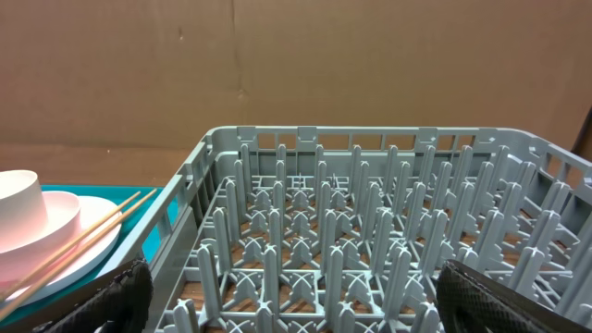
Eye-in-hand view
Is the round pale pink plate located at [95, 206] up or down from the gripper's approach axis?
Down
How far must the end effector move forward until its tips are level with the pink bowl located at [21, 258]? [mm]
151 mm
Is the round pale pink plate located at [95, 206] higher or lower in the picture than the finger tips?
Higher
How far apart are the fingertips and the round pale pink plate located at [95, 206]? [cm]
40.0 cm
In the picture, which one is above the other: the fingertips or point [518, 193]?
Point [518, 193]
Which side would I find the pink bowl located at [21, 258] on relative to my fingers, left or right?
Left
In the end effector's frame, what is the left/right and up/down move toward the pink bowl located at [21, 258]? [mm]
Left 264 mm; down 131 mm
